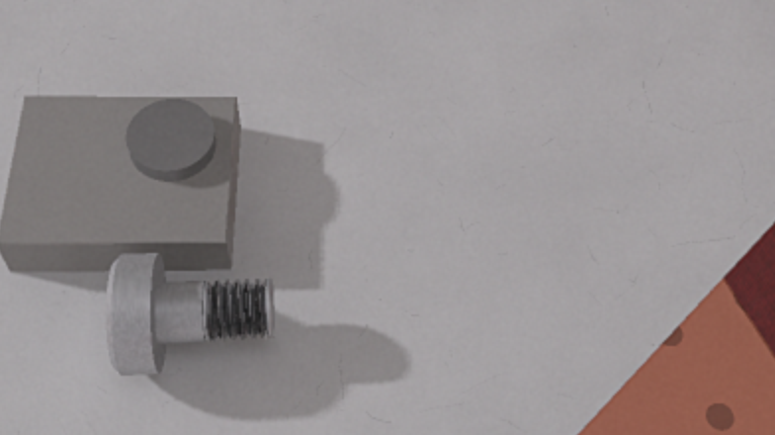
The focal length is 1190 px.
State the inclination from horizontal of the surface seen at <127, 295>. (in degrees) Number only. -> 8
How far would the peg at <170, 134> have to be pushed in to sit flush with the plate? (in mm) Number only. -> 7
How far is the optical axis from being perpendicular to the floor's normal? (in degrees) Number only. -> 60
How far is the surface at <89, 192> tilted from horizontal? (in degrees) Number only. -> 0
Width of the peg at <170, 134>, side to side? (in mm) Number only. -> 30
